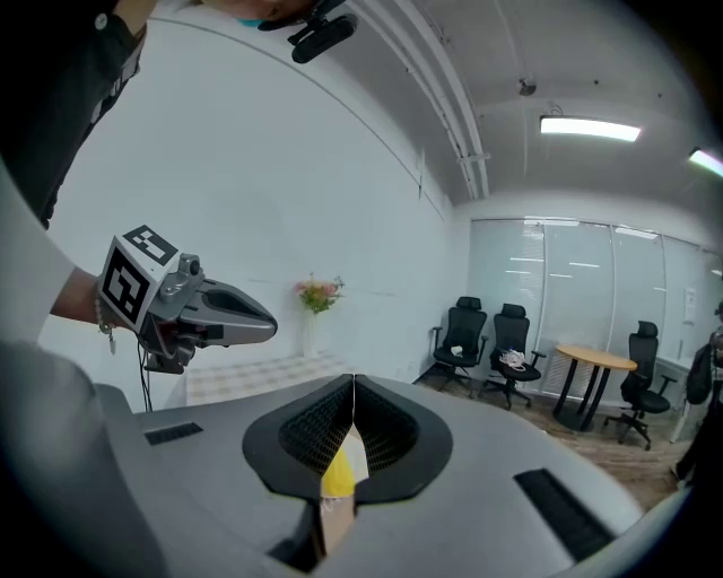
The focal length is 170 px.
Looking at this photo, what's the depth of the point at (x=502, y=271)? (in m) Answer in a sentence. The distance between the lens and the point at (x=502, y=271) is 1.91 meters.
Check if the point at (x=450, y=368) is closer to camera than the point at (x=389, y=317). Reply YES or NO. NO
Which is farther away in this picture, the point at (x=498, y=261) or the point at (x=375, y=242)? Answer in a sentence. Seen from the camera, of the point at (x=498, y=261) and the point at (x=375, y=242) the further one is the point at (x=498, y=261).
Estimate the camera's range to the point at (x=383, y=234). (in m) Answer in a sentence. The picture puts the point at (x=383, y=234) at a depth of 1.08 meters.
